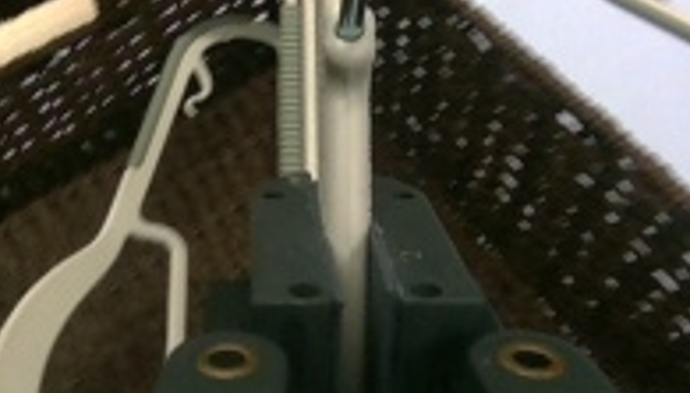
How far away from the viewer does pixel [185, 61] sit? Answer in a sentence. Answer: Relative to the camera, pixel [185, 61] sits at a depth of 348 mm.
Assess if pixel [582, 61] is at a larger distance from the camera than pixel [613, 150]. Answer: Yes.
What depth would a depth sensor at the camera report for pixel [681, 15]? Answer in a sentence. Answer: From where the picture was taken, pixel [681, 15] is about 426 mm away.
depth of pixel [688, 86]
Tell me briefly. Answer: Along the camera's viewing axis, pixel [688, 86] is 404 mm out.
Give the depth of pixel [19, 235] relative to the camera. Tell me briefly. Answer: Judging by eye, pixel [19, 235] is 344 mm from the camera.
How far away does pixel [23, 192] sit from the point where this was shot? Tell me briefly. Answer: The depth of pixel [23, 192] is 355 mm.
